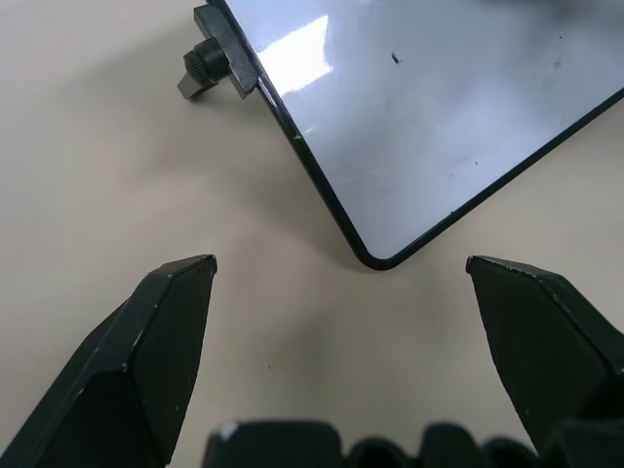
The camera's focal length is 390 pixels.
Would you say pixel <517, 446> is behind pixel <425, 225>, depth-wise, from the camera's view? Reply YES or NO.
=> NO
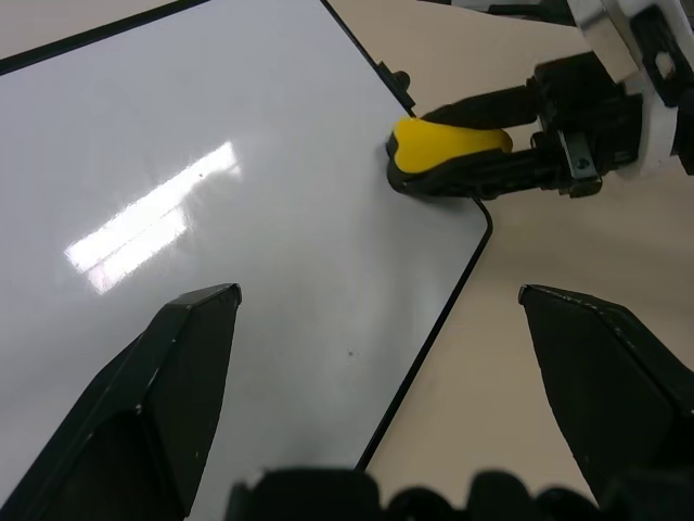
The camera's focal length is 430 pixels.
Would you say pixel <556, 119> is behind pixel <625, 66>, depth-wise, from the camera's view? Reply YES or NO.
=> YES
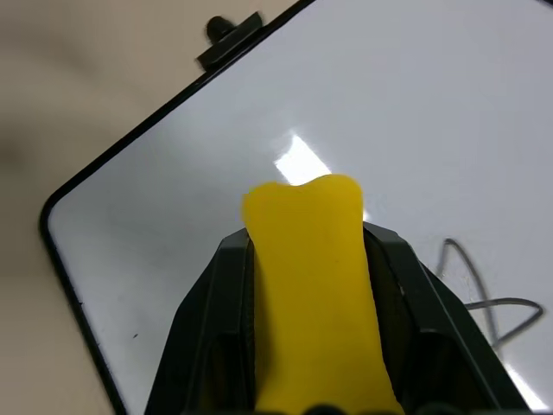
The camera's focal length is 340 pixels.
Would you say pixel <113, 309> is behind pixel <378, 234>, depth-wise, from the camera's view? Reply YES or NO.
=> YES
